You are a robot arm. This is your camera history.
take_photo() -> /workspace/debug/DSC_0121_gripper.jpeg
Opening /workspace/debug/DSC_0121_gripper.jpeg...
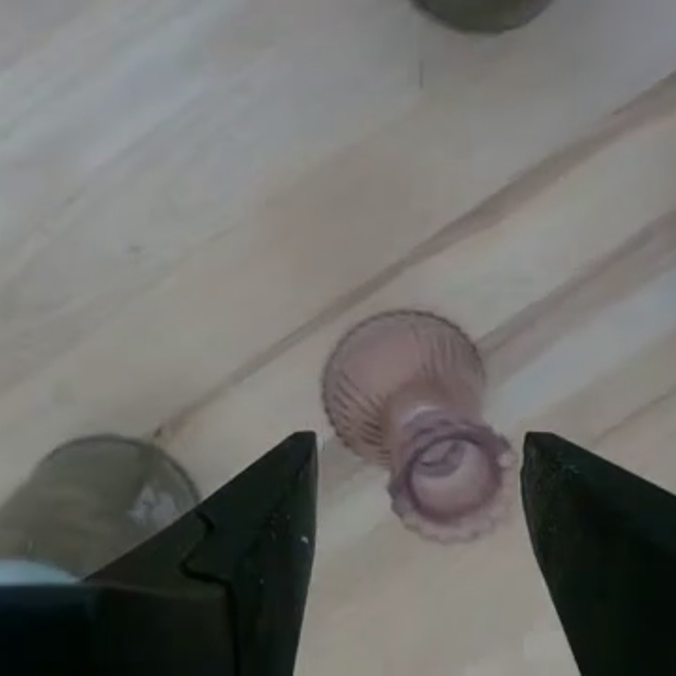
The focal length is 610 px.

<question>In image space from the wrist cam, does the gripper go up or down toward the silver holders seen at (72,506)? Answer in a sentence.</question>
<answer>In the wrist camera image, pointing straight at the silver holders seen at (72,506) requires the gripper to move down.</answer>
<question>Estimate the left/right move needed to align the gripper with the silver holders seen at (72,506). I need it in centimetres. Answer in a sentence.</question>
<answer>The off-center distance of the silver holders seen at (72,506) from the gripper centerline is 10.5cm to the left.</answer>
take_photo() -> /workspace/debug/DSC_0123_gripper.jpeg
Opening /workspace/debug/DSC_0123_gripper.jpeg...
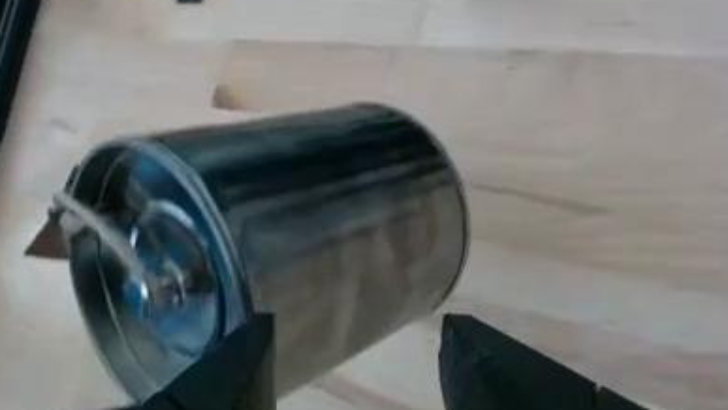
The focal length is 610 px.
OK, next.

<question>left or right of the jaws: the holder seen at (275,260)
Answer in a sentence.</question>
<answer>Compared with the jaws, the holder seen at (275,260) is off to the left.</answer>
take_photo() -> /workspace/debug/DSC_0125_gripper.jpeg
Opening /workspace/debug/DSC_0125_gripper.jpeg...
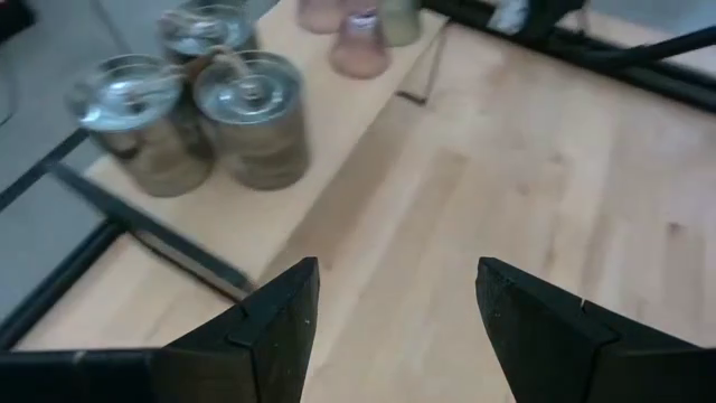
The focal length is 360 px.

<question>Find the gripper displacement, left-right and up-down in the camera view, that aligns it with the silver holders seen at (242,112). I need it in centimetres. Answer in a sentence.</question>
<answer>Depth aside, aligning with the silver holders seen at (242,112) needs a move of 9.6cm to the left and 3.0cm up.</answer>
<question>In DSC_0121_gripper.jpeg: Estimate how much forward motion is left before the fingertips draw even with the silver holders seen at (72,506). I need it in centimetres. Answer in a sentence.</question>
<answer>In the gripper's forward direction, the gap from the tips to the silver holders seen at (72,506) measures 7.2cm.</answer>
